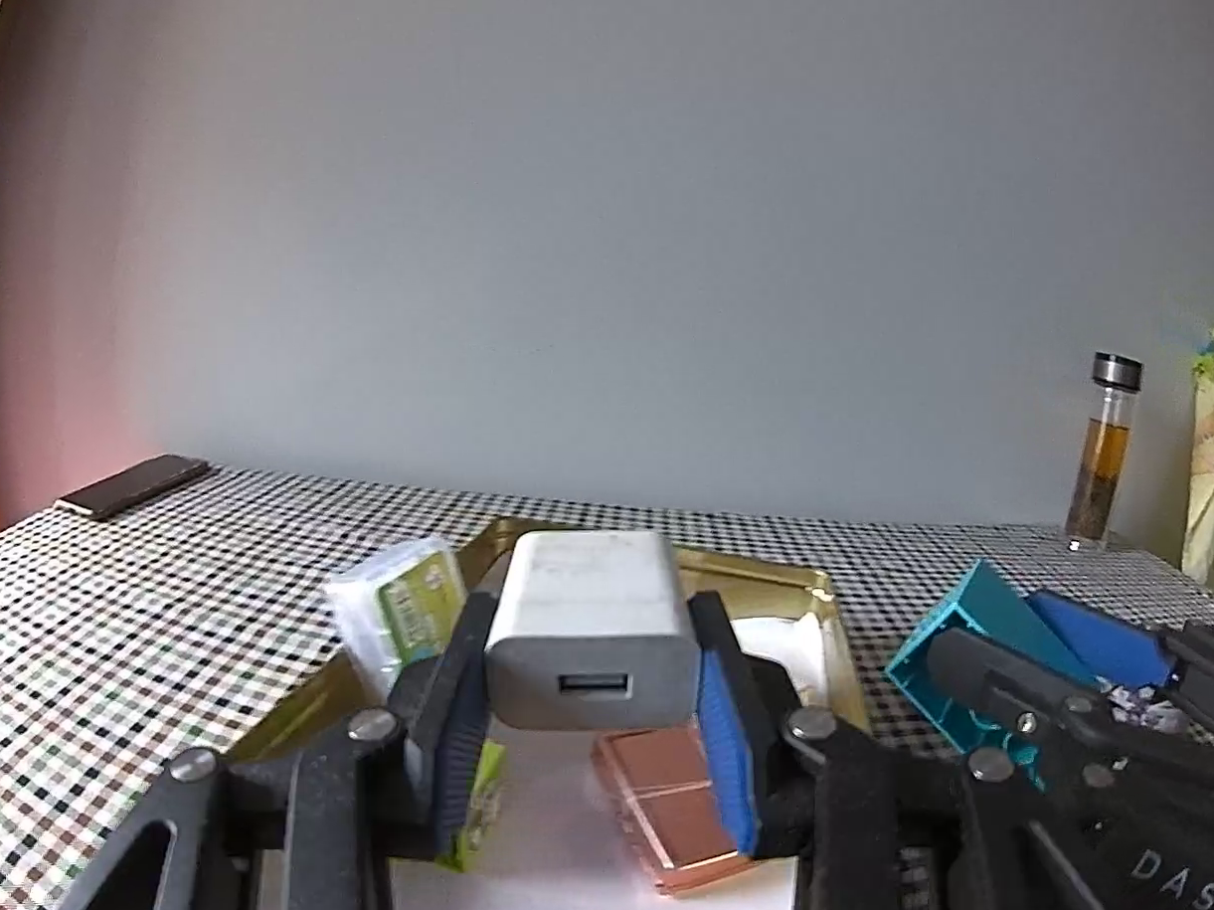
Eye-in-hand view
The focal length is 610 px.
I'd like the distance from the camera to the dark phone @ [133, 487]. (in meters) Roughly 0.431 meters from the viewpoint.
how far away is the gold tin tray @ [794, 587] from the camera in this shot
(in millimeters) It's roughly 320 millimeters from the lens.
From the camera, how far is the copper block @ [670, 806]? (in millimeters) Roughly 183 millimeters.
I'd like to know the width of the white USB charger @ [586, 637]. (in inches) My estimate is 1.4 inches.
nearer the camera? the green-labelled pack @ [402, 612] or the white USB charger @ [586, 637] Closer: the white USB charger
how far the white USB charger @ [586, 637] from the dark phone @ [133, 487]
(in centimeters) That's roughly 52.8 centimeters.
